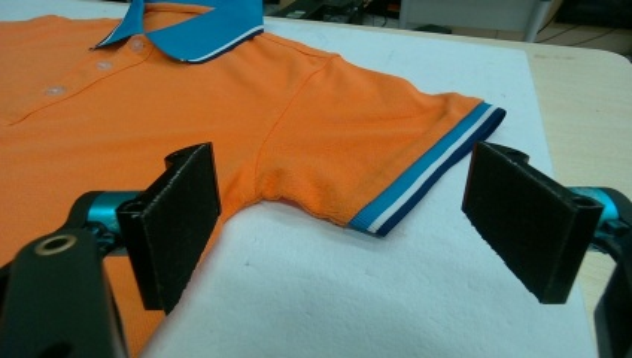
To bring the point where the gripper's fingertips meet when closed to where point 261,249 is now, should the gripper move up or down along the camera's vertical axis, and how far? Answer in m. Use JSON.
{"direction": "down", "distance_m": 0.027}

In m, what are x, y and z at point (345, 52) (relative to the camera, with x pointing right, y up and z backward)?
(0.029, 0.125, -0.323)

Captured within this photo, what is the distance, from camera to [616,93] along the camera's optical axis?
0.297m

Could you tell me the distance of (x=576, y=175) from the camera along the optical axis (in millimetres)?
215

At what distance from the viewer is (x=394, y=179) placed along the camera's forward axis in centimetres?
17.6

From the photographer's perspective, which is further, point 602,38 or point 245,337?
point 602,38

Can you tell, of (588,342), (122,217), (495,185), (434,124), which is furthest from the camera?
(434,124)

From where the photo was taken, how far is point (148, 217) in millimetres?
69

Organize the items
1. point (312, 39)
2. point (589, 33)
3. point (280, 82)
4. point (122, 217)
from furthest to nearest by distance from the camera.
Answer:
point (589, 33)
point (312, 39)
point (280, 82)
point (122, 217)

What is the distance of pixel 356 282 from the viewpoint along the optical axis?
138 mm

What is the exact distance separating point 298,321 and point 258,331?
0.052 ft

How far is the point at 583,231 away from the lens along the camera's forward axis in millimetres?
70

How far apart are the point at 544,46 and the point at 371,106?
293mm

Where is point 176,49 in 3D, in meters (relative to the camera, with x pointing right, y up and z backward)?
(-0.131, 0.121, -0.304)

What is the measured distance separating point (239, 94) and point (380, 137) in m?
0.116

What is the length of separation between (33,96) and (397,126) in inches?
10.97

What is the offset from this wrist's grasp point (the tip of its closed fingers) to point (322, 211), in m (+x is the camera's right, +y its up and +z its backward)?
(-0.005, -0.010, -0.051)

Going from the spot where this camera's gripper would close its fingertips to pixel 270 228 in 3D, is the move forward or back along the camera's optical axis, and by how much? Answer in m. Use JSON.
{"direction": "forward", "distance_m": 0.048}

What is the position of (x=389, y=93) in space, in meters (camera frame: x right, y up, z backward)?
(0.056, 0.065, -0.245)

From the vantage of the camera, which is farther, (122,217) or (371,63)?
(371,63)

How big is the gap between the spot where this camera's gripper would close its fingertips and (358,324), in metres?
0.051

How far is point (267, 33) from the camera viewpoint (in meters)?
0.348

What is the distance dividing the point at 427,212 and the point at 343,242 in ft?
0.156

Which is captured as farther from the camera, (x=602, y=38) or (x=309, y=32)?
(x=602, y=38)

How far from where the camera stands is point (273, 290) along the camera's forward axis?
0.446 ft

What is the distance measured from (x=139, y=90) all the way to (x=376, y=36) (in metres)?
0.247

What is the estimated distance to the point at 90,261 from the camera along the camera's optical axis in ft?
0.192
